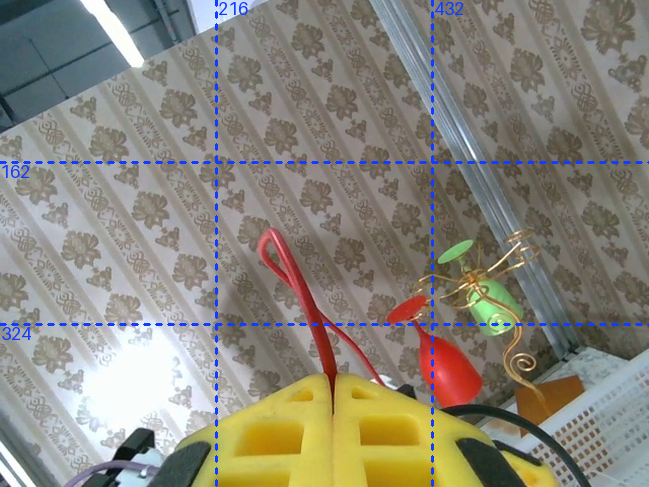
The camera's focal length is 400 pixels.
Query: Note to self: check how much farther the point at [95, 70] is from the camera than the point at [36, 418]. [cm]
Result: 263.1 centimeters.
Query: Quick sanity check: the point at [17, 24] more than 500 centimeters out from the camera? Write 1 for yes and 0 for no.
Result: 0
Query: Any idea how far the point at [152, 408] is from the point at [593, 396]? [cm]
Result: 75.0 centimeters.
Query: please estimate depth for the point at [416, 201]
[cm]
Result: 82.5 centimeters.
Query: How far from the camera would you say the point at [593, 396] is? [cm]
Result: 57.4 centimeters.
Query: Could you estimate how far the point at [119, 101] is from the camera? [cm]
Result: 72.0 centimeters.
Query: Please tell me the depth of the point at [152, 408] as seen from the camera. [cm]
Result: 74.7 centimeters.
